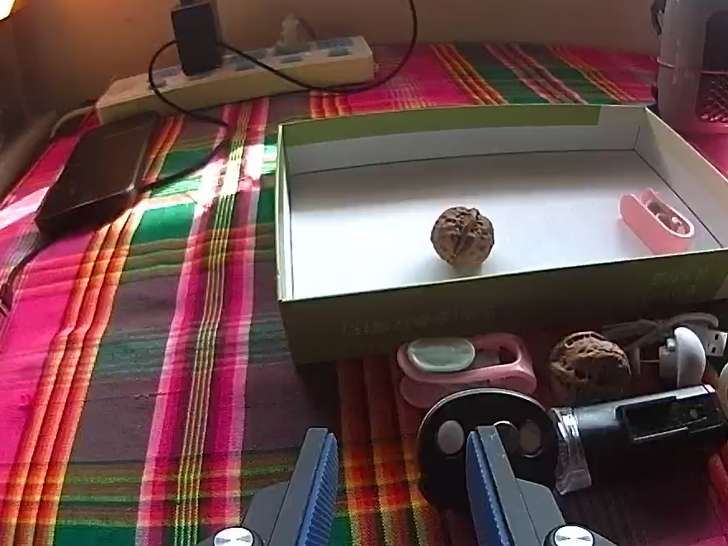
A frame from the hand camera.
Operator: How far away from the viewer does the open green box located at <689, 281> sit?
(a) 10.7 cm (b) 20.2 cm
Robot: (b)
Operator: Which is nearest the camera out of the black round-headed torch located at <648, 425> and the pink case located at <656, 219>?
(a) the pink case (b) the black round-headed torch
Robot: (b)
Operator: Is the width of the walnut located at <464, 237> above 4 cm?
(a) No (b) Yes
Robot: (a)
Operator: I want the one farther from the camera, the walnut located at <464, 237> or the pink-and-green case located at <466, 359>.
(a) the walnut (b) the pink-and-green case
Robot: (a)
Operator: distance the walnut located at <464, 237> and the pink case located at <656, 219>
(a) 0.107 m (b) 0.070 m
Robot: (a)
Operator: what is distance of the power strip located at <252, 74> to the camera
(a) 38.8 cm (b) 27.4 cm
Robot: (a)
